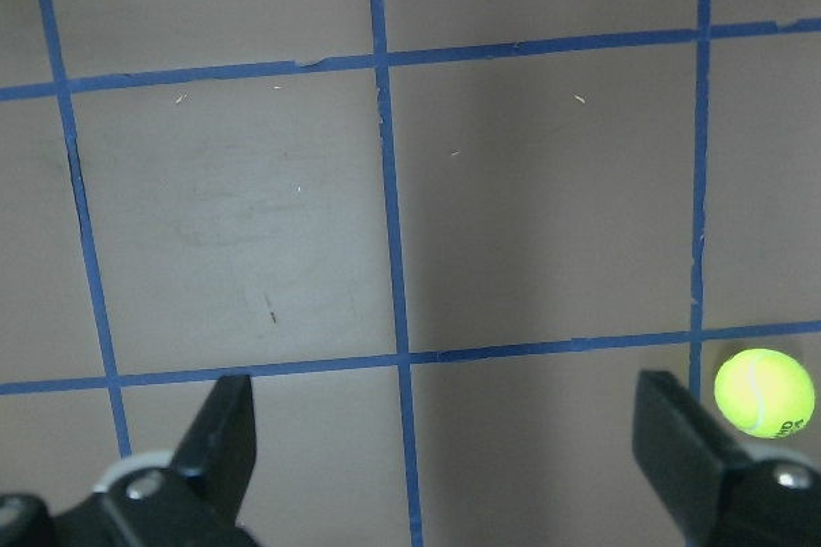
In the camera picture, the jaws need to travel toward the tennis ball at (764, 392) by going down.
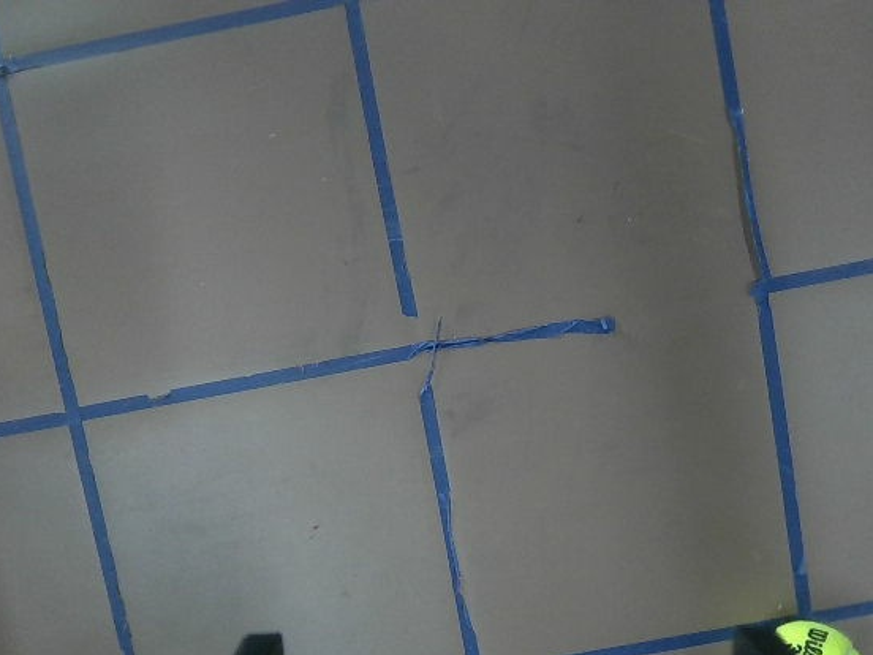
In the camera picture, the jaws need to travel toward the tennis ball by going down.
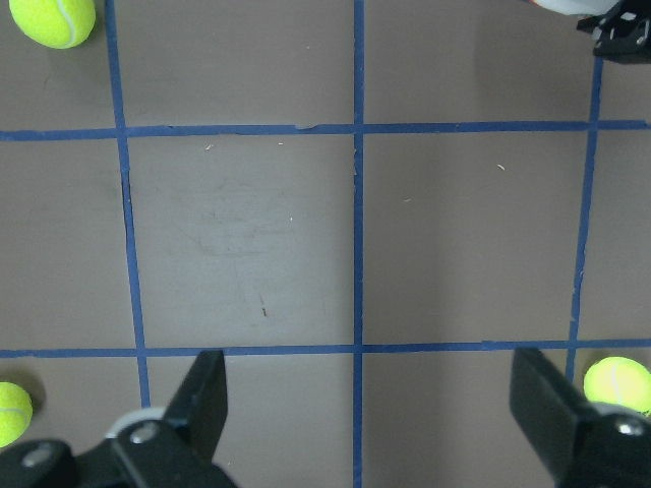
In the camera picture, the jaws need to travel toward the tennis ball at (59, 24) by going up.
